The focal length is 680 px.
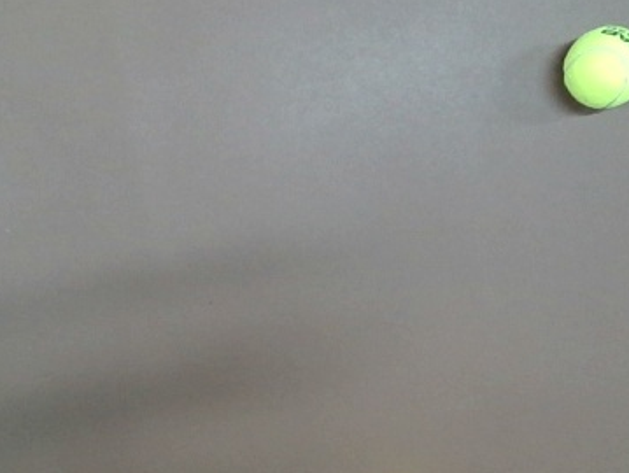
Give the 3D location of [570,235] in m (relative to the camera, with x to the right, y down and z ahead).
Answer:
(0.237, 0.000, 0.632)

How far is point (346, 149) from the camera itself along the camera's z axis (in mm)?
618

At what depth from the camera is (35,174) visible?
614 millimetres

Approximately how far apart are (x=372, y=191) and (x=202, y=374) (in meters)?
0.235

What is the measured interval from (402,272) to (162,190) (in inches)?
9.18

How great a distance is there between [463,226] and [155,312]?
29.8 centimetres

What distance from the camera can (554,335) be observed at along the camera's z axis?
0.644 meters

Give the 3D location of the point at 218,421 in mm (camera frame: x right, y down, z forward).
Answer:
(-94, 180, 648)

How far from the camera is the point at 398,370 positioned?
25.40 inches

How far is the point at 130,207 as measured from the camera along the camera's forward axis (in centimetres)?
62.0

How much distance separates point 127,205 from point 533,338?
1.315 ft

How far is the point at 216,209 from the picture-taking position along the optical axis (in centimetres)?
62.2

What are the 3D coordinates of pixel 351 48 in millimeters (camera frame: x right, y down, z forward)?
(32, -165, 606)

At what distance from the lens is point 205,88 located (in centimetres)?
60.8

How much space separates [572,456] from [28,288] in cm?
54.9

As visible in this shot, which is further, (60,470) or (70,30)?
(60,470)

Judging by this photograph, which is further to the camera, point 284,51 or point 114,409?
point 114,409

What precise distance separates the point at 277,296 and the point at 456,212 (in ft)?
0.598

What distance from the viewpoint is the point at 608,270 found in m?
0.637

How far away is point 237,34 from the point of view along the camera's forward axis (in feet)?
1.977

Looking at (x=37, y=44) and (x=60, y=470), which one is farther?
(x=60, y=470)
